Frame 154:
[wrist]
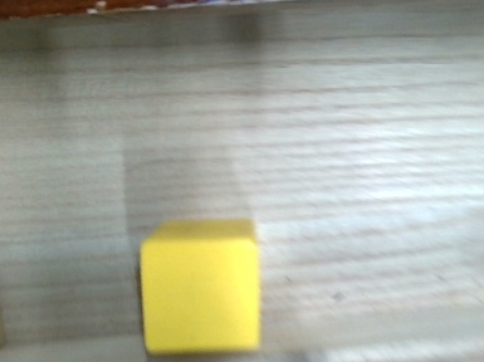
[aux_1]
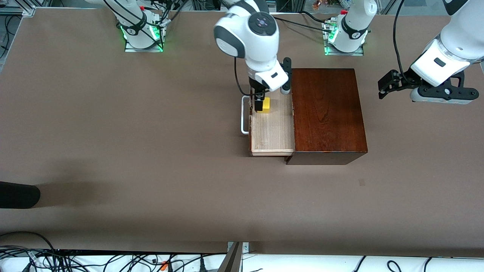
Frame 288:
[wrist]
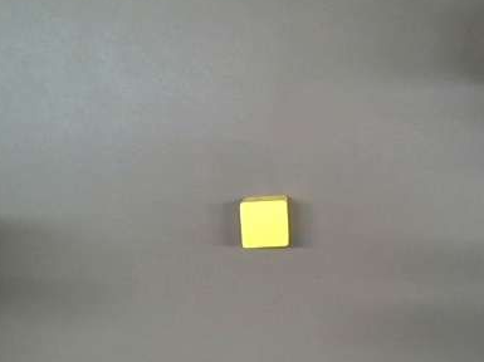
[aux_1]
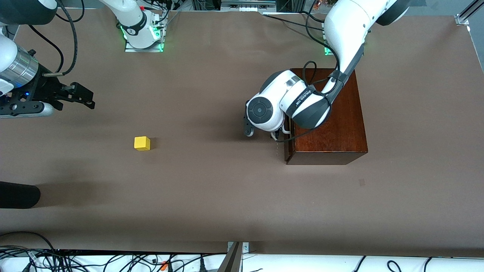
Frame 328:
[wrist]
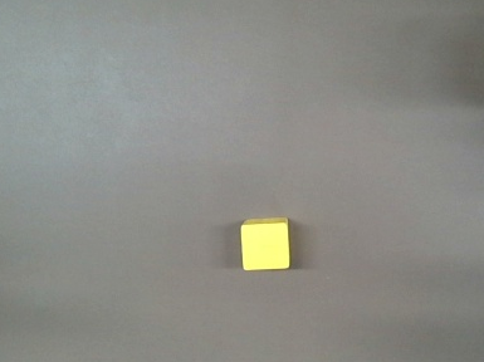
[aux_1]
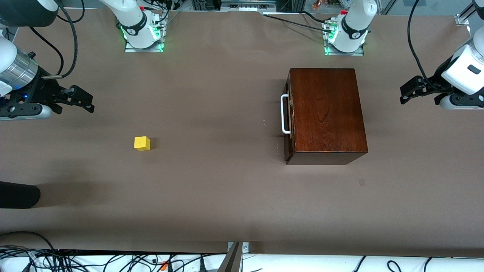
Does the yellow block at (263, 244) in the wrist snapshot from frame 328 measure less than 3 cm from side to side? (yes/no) no
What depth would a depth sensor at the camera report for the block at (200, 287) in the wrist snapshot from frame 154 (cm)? The block at (200, 287) in the wrist snapshot from frame 154 sits about 20.8 cm away.
